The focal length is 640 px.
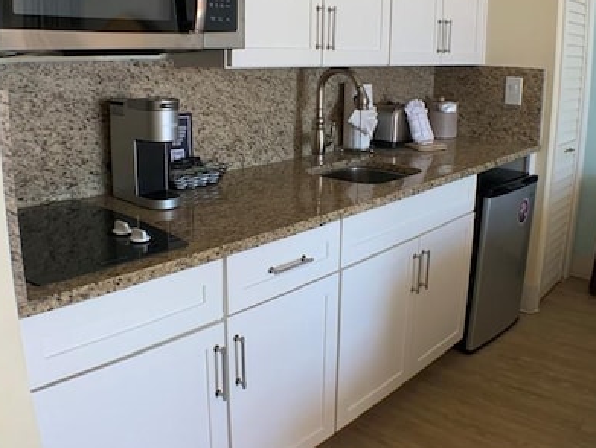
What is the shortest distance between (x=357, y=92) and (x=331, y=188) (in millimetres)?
686

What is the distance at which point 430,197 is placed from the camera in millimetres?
2421

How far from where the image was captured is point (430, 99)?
3.41m

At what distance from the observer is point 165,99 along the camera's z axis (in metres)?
1.85

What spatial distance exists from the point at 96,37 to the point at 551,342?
255 centimetres

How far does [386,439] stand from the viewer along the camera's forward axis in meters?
2.39

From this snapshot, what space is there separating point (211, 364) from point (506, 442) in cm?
127

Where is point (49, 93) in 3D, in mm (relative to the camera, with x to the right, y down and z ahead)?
(-734, -387, 1899)

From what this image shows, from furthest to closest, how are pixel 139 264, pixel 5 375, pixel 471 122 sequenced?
pixel 471 122 > pixel 139 264 > pixel 5 375

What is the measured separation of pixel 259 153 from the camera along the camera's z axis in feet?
8.43

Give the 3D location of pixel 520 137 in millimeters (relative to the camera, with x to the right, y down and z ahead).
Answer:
(1167, -452, 3299)

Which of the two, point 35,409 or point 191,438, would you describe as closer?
point 35,409

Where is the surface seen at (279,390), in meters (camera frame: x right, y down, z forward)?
(-0.05, 0.49, 1.94)

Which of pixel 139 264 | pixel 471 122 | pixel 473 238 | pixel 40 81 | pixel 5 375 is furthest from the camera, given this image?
pixel 471 122

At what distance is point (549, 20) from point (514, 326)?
1562 mm

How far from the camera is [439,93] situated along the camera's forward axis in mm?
3571

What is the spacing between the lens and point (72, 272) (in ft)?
4.72

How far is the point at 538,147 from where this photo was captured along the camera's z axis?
3.24 m

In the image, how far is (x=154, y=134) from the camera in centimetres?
184

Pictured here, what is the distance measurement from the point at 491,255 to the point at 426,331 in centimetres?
55

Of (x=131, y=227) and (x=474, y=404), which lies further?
(x=474, y=404)

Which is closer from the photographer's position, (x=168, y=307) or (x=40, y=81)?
(x=168, y=307)

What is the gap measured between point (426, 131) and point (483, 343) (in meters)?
1.05
